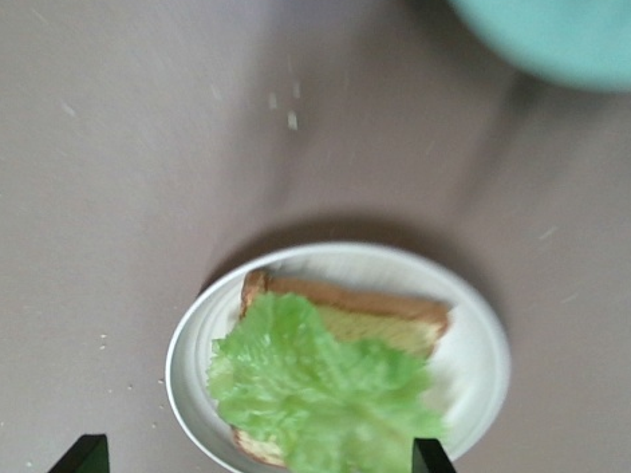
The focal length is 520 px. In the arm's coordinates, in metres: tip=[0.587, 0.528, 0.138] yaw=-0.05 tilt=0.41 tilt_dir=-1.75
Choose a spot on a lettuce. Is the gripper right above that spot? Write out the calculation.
Lettuce: pixel (343, 412)
Going straight down, the gripper lands at: (290, 255)
Error right in the image ≈ 0.030 m
Error up in the image ≈ -0.089 m
Image right, in the arm's axes = (cos(yaw), sin(yaw)) = (cos(-0.05), sin(-0.05)) = (0.999, -0.050)
Image up, in the arm's axes = (-sin(yaw), cos(yaw)) = (0.050, 0.999)
Move = error right × image right + error up × image up = 0.030 × (0.999, -0.050) + (-0.089) × (0.050, 0.999) = (0.026, -0.090) m
Goal = tip + move = (0.587, 0.528) + (0.026, -0.090) = (0.613, 0.438) m
Length of the move = √(0.026² + (-0.090)²) = 0.094 m
Lined up (within 0.02 m)? 0.094 ≥ 0.02, so no
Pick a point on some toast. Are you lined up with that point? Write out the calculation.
Toast: pixel (411, 324)
Going straight down, the gripper lands at: (290, 255)
Error right in the image ≈ 0.067 m
Error up in the image ≈ -0.042 m
Image right, in the arm's axes = (cos(yaw), sin(yaw)) = (cos(-0.05), sin(-0.05)) = (0.999, -0.050)
Image up, in the arm's axes = (-sin(yaw), cos(yaw)) = (0.050, 0.999)
Move = error right × image right + error up × image up = 0.067 × (0.999, -0.050) + (-0.042) × (0.050, 0.999) = (0.065, -0.045) m
Goal = tip + move = (0.587, 0.528) + (0.065, -0.045) = (0.652, 0.483) m
Length of the move = √(0.065² + (-0.045)²) = 0.079 m
Lined up (within 0.02 m)? 0.079 ≥ 0.02, so no
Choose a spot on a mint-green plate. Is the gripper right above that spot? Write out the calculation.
Mint-green plate: pixel (611, 14)
Going straight down, the gripper lands at: (290, 255)
Error right in the image ≈ 0.136 m
Error up in the image ≈ 0.116 m
Image right, in the arm's axes = (cos(yaw), sin(yaw)) = (cos(-0.05), sin(-0.05)) = (0.999, -0.050)
Image up, in the arm's axes = (-sin(yaw), cos(yaw)) = (0.050, 0.999)
Move = error right × image right + error up × image up = 0.136 × (0.999, -0.050) + 0.116 × (0.050, 0.999) = (0.142, 0.109) m
Goal = tip + move = (0.587, 0.528) + (0.142, 0.109) = (0.729, 0.637) m
Length of the move = √(0.142² + 0.109²) = 0.179 m
Lined up (within 0.02 m)? 0.179 ≥ 0.02, so no
